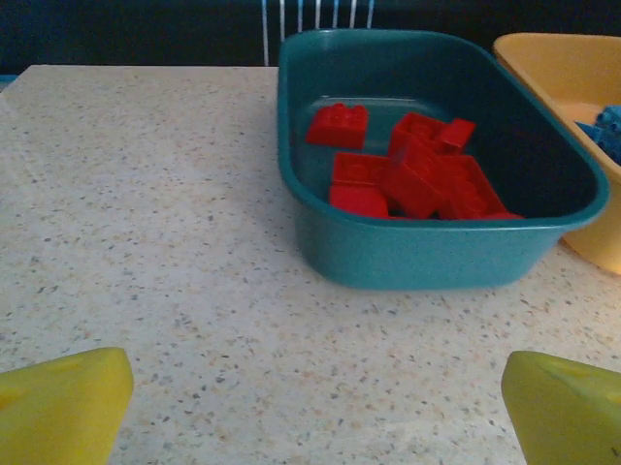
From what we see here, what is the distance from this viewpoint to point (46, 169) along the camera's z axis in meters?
0.279

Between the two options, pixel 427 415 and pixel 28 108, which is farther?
pixel 28 108

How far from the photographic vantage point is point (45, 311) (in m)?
0.196

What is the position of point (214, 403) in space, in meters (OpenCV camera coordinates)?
(-0.042, 0.076, 0.167)

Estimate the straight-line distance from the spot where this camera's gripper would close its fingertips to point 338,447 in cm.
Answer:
8.5

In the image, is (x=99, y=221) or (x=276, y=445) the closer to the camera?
(x=276, y=445)

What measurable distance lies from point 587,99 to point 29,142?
0.503m

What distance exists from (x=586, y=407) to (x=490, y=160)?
9.76 inches

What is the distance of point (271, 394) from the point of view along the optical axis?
6.70 inches

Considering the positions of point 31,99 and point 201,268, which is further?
point 31,99

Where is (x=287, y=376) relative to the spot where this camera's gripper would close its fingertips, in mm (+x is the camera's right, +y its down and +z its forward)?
(-12, 33, 83)

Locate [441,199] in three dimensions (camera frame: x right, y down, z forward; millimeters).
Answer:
(73, -18, 210)

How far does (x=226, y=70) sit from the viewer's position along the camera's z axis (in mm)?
411

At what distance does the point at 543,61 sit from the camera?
345 millimetres

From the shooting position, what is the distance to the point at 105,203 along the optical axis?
0.837 feet

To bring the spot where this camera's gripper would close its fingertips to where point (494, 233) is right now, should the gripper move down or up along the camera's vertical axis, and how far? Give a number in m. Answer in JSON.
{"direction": "up", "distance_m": 0.033}

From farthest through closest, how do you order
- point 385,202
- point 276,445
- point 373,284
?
point 385,202, point 373,284, point 276,445

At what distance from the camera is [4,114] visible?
33.0 cm

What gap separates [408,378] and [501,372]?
0.153 ft

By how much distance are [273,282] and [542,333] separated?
0.147 meters

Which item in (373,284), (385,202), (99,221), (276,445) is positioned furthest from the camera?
(99,221)

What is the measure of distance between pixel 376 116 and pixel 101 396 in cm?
31.3

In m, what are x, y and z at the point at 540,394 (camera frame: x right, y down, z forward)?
(0.048, 0.034, 0.078)

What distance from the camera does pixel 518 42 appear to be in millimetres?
331

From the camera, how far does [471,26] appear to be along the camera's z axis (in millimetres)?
411

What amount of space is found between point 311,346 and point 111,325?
0.103 meters

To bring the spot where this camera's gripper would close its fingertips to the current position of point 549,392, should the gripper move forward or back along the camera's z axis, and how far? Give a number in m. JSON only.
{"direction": "back", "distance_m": 0.017}
